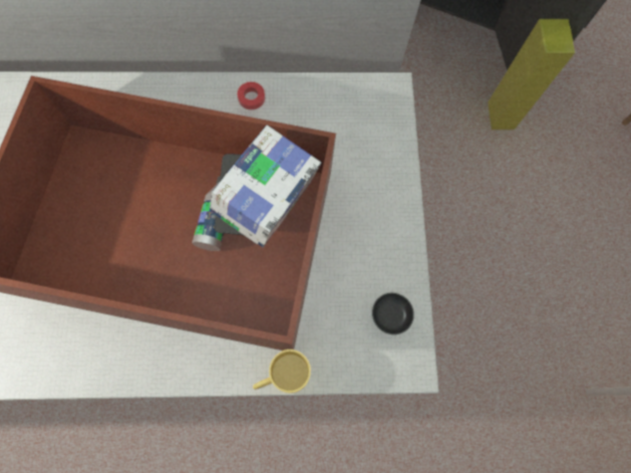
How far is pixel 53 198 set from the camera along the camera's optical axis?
1.09 meters

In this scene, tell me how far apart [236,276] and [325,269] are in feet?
0.60

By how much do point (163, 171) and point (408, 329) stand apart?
614 millimetres

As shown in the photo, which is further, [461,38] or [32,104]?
[461,38]

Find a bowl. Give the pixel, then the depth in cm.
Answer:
(393,314), 103.5 cm

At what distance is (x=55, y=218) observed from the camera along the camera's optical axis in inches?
42.45

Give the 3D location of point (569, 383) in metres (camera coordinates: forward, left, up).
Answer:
(1.908, -0.941, -0.546)

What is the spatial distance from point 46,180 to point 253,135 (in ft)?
1.51

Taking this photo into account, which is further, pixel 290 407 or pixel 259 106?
pixel 290 407

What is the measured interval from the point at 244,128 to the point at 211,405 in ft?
3.94

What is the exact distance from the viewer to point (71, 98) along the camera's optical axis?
3.357 feet

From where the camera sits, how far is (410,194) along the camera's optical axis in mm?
1120

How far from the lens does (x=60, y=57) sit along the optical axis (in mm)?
1335

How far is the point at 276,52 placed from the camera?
1331 millimetres

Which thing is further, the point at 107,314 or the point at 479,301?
the point at 479,301

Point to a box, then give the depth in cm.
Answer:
(263, 185), 88.8 cm

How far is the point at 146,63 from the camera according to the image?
136.5cm

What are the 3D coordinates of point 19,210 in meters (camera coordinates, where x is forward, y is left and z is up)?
(1.020, 0.588, 0.051)

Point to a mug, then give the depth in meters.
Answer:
(287, 371), 0.996 meters

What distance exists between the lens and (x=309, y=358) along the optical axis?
100.8 cm
